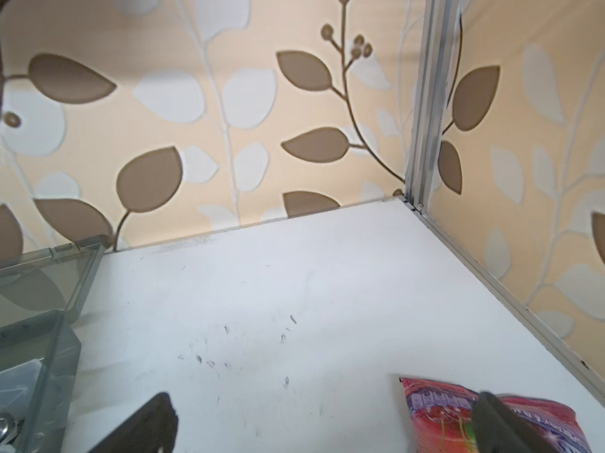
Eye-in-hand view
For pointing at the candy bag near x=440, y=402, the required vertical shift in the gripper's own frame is down.
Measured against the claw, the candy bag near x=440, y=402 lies right.
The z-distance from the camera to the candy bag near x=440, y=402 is 0.21 meters.
